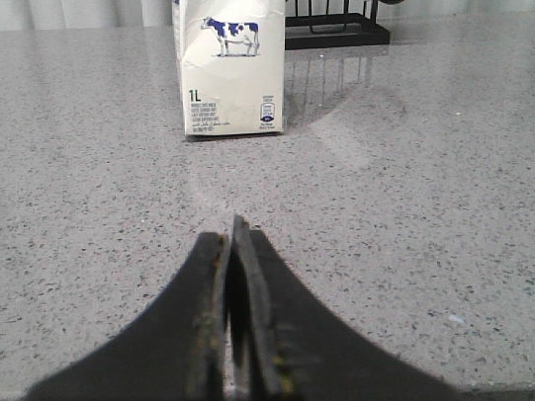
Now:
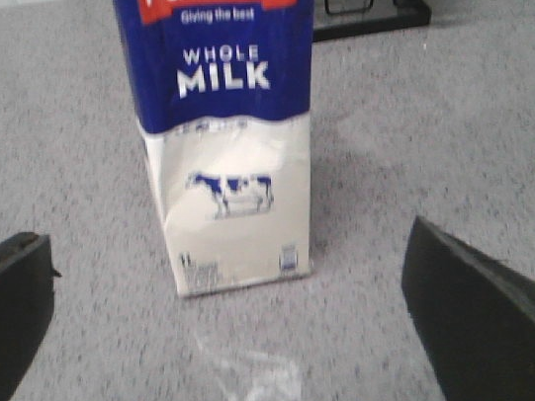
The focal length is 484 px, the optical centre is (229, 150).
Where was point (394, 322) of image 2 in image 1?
[341, 151]
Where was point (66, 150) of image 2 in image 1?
[102, 87]
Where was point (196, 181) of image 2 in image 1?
[208, 23]
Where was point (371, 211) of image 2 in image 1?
[332, 113]
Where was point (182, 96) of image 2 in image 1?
out of view
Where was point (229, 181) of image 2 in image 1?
[231, 24]
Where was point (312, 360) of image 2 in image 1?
[279, 164]
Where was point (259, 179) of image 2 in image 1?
[250, 25]
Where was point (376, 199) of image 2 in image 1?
[336, 108]
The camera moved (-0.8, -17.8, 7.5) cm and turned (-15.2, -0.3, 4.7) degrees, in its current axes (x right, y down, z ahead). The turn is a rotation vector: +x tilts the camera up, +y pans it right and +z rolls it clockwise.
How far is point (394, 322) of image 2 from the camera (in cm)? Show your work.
Match in image 1: (341, 151)
Lens distortion: small
Corrected for the turn = (341, 151) rotated by (15.2, 0.3, -4.7) degrees = (342, 10)
Disparity in y = 10 - 322 = -312 px
Pixels from centre = 10 - 150 = -140 px
Depth = (focal length * move down - pixels from centre * move ahead) / disparity = (484 * (-17.8) - (-140) * 7.5) / (-312) = (-8615.2 - (-1050)) / (-312) = -7565.2 / (-312) = 24.2 cm
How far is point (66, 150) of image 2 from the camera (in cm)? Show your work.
Match in image 1: (102, 87)
Lens distortion: small
Corrected for the turn = (102, 87) rotated by (15.2, 0.3, -4.7) degrees = (85, -40)
Disparity in y = -40 - 150 = -190 px
Pixels from centre = -40 - 150 = -190 px
Depth = (focal length * move down - pixels from centre * move ahead) / disparity = (484 * (-17.8) - (-190) * 7.5) / (-190) = (-8615.2 - (-1425)) / (-190) = -7190.2 / (-190) = 37.8 cm
